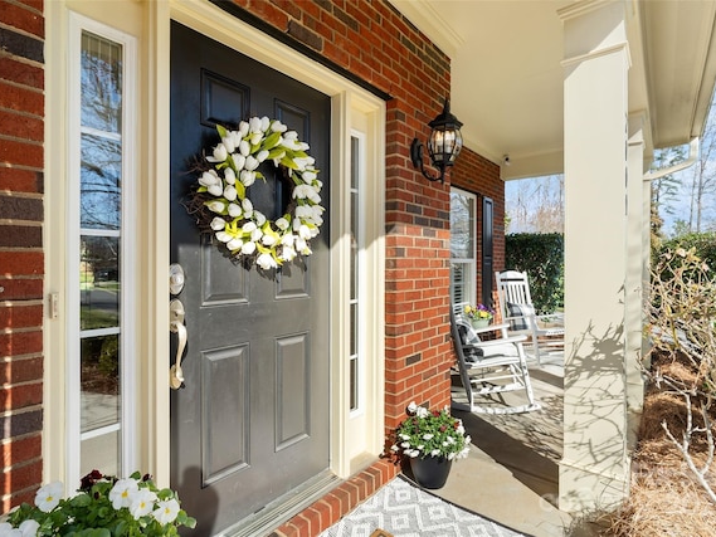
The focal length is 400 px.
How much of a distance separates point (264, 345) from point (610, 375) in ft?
5.64

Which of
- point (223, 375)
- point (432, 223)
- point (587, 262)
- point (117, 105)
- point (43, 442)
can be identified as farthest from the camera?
point (432, 223)

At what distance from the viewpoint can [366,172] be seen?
7.81 feet

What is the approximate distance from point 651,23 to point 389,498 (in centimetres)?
349

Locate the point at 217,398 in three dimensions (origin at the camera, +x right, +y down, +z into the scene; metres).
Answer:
(-0.58, 0.53, 1.63)

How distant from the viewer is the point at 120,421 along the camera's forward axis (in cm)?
137

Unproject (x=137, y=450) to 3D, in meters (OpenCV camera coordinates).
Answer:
(-0.77, 0.64, 1.40)

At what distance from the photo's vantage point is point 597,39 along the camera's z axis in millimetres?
2041

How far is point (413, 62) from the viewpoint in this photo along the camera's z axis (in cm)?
250

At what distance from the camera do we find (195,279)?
155 cm

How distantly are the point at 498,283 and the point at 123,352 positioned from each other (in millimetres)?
5499

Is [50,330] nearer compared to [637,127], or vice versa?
[50,330]

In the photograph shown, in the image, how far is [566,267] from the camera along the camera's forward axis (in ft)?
6.93

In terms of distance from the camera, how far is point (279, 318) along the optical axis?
6.20ft

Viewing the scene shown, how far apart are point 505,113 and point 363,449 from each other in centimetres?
380

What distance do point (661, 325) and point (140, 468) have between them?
2.41 meters

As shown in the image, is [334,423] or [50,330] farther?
[334,423]

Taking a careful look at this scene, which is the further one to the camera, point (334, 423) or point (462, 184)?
point (462, 184)

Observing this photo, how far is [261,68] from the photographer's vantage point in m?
1.80

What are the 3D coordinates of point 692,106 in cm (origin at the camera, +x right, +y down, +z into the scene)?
(344, -167, 407)

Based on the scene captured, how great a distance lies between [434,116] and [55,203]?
2.28 meters

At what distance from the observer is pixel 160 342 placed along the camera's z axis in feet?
4.51

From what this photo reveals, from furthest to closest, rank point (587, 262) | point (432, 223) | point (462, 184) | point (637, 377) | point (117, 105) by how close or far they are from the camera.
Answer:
1. point (462, 184)
2. point (637, 377)
3. point (432, 223)
4. point (587, 262)
5. point (117, 105)
